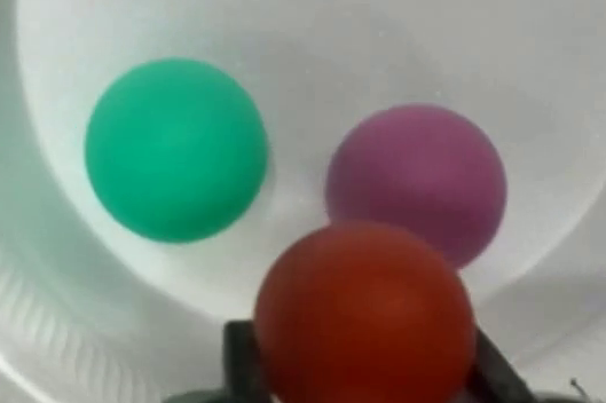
What's the length of the vector from the pink ball @ [416, 180] to the teal ball @ [175, 152] (millimetres)? Answer in a sentence. Answer: The distance is about 49 millimetres.
Out of the orange ball @ [364, 329] and the pink ball @ [416, 180], which is closer in? Answer in a sentence. Answer: That's the orange ball.
If I'm looking through this camera, how far away is the teal ball @ [175, 152] (millimetres)? Tell me briefly. Answer: Approximately 172 millimetres.
Give your best guess for how wide the teal ball @ [175, 152] is. (in millimetres) Answer in a sentence. Answer: It's about 40 millimetres across.
